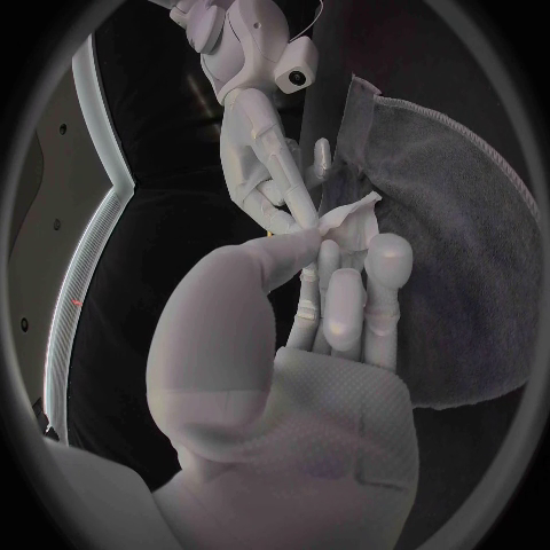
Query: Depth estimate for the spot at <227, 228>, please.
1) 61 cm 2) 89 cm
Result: 2) 89 cm
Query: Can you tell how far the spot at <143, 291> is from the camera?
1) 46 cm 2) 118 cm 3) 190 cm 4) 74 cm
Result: 4) 74 cm
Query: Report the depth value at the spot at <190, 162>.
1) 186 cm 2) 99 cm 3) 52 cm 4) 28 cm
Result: 2) 99 cm
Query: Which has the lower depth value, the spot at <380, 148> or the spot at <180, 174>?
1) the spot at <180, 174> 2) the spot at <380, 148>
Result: 2) the spot at <380, 148>
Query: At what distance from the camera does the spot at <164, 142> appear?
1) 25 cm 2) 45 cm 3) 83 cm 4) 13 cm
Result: 3) 83 cm
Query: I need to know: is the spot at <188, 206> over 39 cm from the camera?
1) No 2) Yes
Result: 2) Yes
